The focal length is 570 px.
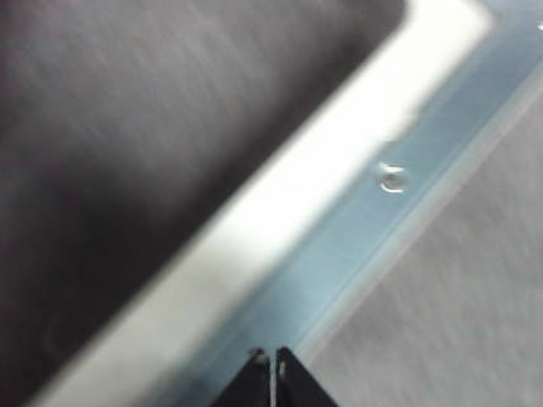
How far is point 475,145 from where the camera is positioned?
165mm

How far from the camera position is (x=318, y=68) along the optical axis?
212 mm

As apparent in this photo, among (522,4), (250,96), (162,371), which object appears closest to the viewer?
(162,371)

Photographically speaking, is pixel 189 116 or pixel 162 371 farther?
pixel 189 116

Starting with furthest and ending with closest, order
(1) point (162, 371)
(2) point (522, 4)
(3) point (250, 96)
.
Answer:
(3) point (250, 96) → (2) point (522, 4) → (1) point (162, 371)

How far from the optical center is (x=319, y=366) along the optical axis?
187mm

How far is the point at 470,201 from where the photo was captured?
0.211 metres

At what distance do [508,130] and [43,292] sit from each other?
0.579 ft

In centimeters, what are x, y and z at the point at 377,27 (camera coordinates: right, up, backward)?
(4.0, 6.7, -22.1)

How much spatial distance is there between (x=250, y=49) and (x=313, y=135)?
0.061 metres

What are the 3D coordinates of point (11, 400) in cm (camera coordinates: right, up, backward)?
(-7.6, -5.8, -16.6)

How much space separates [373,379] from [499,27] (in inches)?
4.68

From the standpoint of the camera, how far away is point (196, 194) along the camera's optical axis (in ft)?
0.630

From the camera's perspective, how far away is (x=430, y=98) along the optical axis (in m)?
0.169

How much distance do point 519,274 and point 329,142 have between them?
0.319ft

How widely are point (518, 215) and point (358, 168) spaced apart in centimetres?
8.8

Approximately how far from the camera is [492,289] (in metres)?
0.204

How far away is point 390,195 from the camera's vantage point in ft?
0.518

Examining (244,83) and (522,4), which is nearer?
(522,4)

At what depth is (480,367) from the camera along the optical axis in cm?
19.7

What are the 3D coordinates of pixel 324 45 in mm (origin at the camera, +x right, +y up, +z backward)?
(20, 58, -215)

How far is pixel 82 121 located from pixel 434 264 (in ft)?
0.428

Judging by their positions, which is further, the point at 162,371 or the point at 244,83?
the point at 244,83
